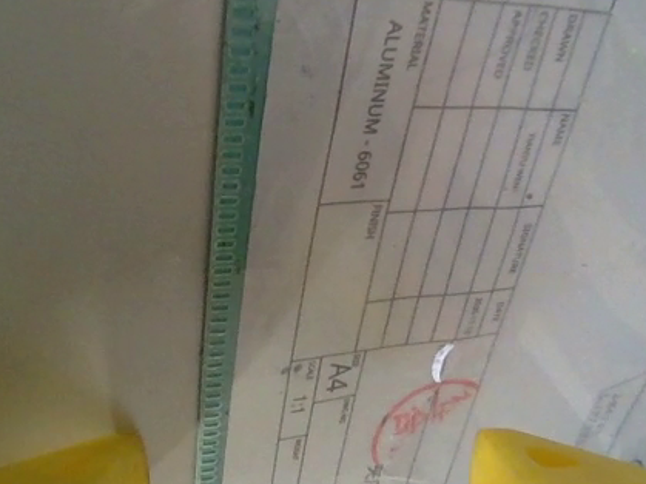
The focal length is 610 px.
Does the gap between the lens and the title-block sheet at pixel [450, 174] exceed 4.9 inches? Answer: no
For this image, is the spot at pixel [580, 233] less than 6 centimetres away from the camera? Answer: no
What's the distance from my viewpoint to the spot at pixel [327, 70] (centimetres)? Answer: The camera is 7.3 centimetres from the spot at pixel [327, 70].
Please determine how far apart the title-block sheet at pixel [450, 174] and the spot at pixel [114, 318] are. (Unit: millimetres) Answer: Just about 51 millimetres.
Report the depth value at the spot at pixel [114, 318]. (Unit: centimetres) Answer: The camera is 7.9 centimetres from the spot at pixel [114, 318].
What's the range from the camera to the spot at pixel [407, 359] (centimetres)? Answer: It's roughly 10.4 centimetres from the lens.
